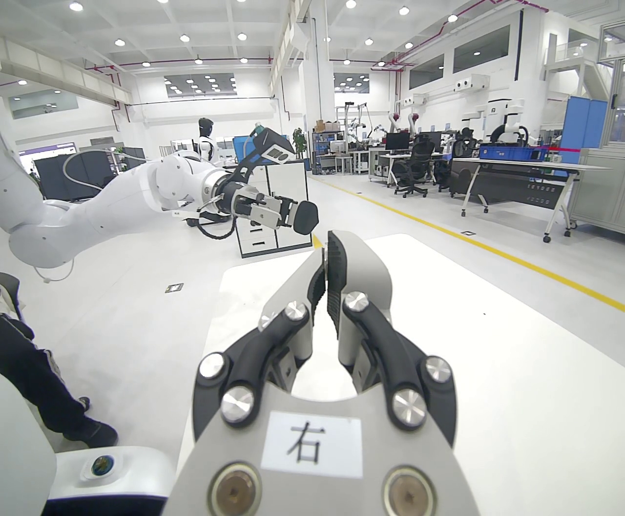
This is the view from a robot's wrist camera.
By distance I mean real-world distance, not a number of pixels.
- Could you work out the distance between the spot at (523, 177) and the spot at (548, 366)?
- roughly 3.198m
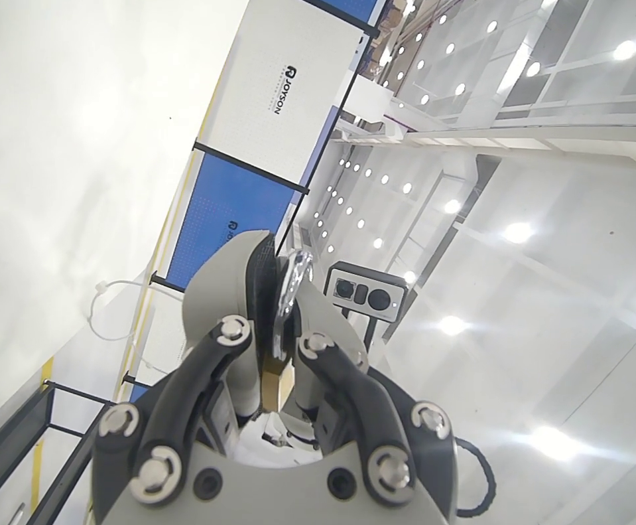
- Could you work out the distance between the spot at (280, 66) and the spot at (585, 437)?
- roughly 7.170m
